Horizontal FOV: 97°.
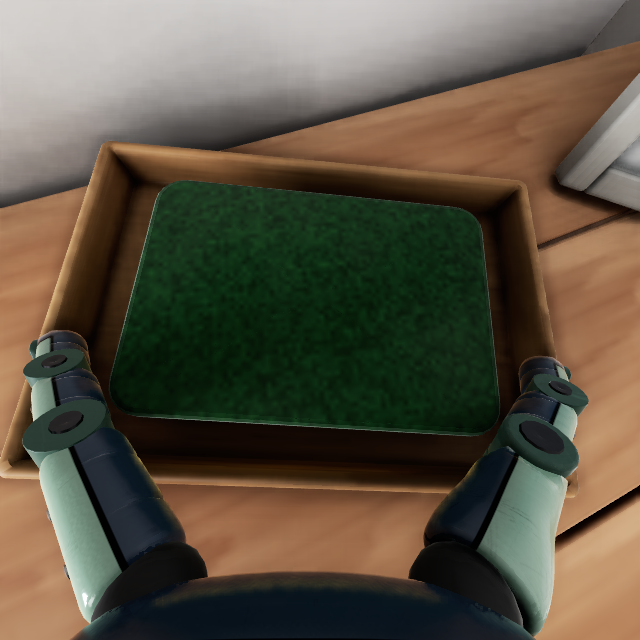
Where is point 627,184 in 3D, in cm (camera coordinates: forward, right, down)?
(12.1, 13.3, -5.9)

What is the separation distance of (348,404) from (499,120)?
0.550ft

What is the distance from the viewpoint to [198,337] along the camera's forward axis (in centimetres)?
6.8

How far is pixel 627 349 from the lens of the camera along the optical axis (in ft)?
0.38

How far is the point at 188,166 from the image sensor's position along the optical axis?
0.11m

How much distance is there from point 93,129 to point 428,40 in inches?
5.82

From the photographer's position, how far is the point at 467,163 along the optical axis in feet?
0.44

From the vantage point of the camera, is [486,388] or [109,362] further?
[109,362]

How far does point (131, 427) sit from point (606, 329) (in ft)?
0.61

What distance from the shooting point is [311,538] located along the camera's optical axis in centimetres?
8.9

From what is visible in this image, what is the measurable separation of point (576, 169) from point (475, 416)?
0.13m

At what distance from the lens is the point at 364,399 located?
0.07 meters

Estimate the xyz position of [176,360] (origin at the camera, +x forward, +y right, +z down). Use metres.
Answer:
(0.066, -0.034, 0.010)

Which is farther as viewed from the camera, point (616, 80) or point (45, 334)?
point (616, 80)

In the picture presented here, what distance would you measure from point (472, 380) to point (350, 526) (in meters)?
0.06

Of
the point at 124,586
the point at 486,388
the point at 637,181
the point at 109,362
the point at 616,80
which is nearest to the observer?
the point at 124,586

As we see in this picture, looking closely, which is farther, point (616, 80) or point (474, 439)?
point (616, 80)

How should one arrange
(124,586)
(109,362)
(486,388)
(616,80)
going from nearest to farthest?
(124,586)
(486,388)
(109,362)
(616,80)

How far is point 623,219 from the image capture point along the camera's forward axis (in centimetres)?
13.2

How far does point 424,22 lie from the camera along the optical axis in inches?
4.68

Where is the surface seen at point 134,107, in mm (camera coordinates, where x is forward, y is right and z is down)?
(106, -71, -81)

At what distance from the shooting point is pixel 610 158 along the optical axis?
11.6 centimetres

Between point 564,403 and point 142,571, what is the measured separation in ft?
0.28
